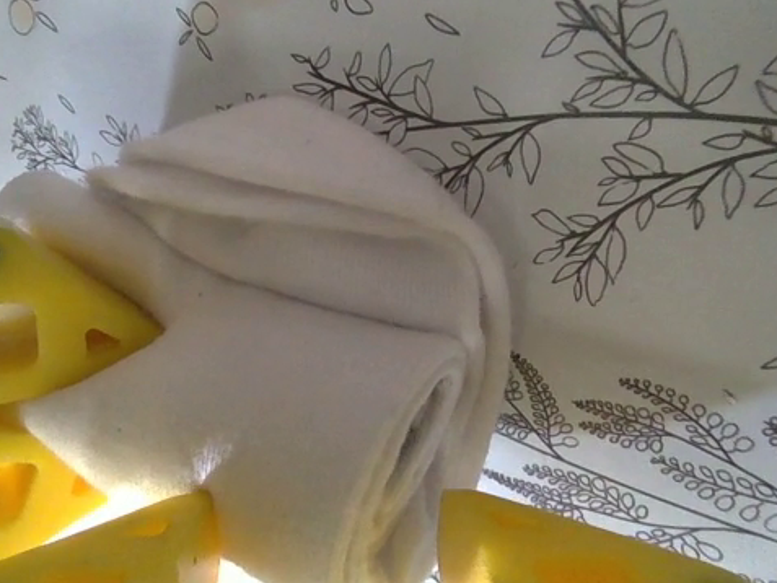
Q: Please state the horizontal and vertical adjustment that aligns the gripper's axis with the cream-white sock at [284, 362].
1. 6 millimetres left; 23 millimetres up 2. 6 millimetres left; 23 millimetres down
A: 1. 6 millimetres left; 23 millimetres up
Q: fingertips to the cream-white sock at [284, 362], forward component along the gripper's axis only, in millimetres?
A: 7 millimetres
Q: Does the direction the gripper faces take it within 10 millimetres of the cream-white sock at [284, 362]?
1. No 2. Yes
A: 1. No
